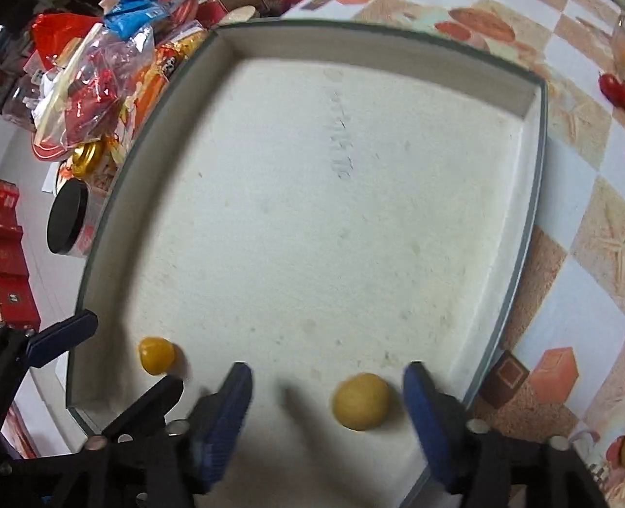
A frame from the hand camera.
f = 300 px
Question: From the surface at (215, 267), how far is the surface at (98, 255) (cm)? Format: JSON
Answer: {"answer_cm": 8.1}

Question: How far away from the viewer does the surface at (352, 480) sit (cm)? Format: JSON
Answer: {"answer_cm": 11.8}

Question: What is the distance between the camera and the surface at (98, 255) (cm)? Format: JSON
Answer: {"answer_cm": 15.1}

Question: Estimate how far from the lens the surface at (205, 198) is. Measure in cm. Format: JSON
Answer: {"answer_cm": 16.7}

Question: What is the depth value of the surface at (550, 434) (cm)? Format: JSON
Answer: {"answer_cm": 9.7}

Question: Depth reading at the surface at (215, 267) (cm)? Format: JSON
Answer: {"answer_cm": 15.6}

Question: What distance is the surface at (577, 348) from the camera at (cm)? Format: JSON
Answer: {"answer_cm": 10.3}

